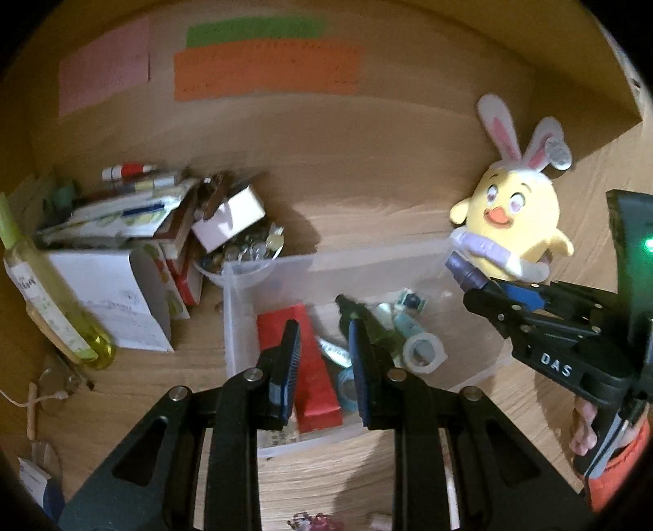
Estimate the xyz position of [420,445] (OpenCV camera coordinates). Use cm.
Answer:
(2.4, 4.6, 4.8)

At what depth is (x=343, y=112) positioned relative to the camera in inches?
9.83

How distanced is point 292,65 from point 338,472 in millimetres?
383

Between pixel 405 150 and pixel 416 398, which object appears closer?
pixel 416 398

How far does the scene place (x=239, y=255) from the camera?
244 millimetres

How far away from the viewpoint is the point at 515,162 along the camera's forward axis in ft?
0.868

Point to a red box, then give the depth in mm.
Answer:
(309, 367), 199 mm

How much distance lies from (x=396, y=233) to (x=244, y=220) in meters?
0.248

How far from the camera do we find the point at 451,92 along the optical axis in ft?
0.804

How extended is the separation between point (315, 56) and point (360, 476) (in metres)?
0.399

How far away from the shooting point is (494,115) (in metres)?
0.248

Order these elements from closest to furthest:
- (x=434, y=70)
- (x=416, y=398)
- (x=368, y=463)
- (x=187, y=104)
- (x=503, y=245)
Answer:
(x=416, y=398), (x=368, y=463), (x=187, y=104), (x=434, y=70), (x=503, y=245)

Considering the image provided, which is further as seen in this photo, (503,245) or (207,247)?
(503,245)

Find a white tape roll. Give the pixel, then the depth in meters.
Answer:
(424, 351), 0.208 meters

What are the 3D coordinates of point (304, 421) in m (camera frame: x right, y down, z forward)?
(-0.016, 0.118, 0.162)

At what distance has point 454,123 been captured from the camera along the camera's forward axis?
0.277 meters

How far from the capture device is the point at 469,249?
0.306 meters

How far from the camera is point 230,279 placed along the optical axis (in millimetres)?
201

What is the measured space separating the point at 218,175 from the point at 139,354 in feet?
0.705
